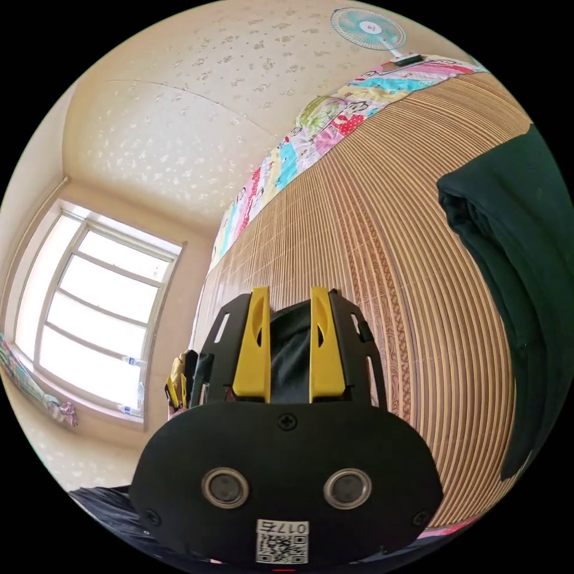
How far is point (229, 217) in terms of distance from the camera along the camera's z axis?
1357mm

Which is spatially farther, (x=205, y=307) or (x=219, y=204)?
(x=219, y=204)

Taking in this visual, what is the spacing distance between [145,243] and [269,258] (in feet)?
6.74

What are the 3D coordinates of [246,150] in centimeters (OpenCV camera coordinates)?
(-34.4, -120.0, 109.0)

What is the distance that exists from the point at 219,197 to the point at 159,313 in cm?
134.8

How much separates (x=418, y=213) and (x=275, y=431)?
1.092ft

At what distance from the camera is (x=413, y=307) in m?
0.19

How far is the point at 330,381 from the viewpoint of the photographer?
63 millimetres

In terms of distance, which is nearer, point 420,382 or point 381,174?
point 420,382

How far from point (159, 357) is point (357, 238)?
6.090 ft

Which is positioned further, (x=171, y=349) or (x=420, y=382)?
(x=171, y=349)

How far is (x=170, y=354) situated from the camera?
1358 mm

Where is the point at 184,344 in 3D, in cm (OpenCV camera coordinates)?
(-103.8, 51.9, 146.2)

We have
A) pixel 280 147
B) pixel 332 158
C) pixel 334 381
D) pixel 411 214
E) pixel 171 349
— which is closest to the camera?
pixel 334 381

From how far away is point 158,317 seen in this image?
140.1 cm

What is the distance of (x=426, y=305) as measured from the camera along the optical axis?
17.9cm

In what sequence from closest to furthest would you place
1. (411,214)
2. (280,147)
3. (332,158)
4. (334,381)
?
(334,381) → (411,214) → (332,158) → (280,147)

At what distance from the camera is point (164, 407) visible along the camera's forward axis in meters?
1.13

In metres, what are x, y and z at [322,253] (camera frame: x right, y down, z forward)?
(0.080, -0.091, 0.373)

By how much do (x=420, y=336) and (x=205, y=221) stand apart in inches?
85.66

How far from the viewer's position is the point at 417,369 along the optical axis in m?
0.16

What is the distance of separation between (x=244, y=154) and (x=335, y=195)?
50.08 inches

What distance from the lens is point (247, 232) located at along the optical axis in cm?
83.2
